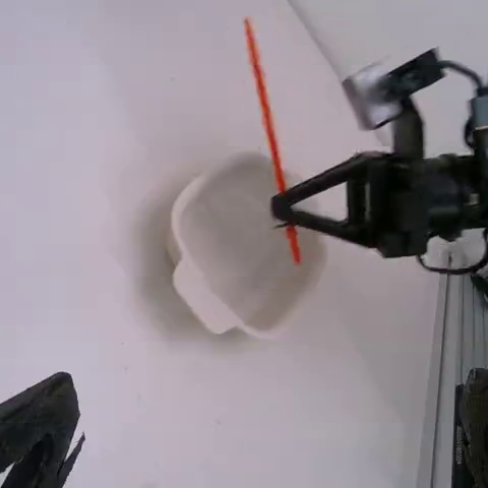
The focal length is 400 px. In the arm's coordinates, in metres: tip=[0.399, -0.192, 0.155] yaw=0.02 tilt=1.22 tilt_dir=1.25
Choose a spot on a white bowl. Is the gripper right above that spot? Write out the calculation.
White bowl: pixel (210, 305)
Going straight down, the gripper lands at: (32, 471)
Gap right in the picture ≈ 0.074 m
Gap up in the picture ≈ 0.108 m
Picture right, in the arm's axes = (cos(yaw), sin(yaw)) = (cos(0.02), sin(0.02)) = (1.000, 0.020)
Picture up, in the arm's axes = (-sin(yaw), cos(yaw)) = (-0.020, 1.000)
Move = gap right × picture right + gap up × picture up = 0.074 × (1.000, 0.020) + 0.108 × (-0.020, 1.000) = (0.072, 0.109) m
New position = tip + move = (0.399, -0.192) + (0.072, 0.109) = (0.471, -0.083) m
Distance to move = √(0.072² + 0.109²) = 0.131 m
Lined up (within 0.02 m)? 0.131 ≥ 0.02, so no
